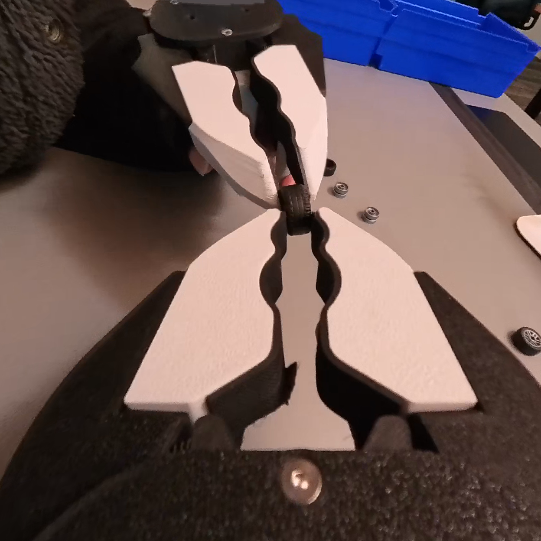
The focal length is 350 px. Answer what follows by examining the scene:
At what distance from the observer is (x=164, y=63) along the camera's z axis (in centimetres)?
16.9

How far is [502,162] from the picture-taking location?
458 mm

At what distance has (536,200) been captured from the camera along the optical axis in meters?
0.411

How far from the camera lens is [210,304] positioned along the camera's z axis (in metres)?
0.088

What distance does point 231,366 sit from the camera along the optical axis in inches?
2.88

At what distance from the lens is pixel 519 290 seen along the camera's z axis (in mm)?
305

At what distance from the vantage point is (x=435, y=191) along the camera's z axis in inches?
14.87

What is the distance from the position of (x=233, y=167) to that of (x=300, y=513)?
0.412 feet

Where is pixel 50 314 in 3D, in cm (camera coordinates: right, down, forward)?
(-12.6, 2.3, 22.1)

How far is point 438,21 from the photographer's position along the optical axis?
0.506m

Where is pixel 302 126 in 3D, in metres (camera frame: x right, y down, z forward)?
(0.015, -0.066, 0.151)

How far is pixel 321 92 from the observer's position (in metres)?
0.161

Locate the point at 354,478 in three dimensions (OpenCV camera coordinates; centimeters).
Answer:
(1.3, 2.9, 5.2)
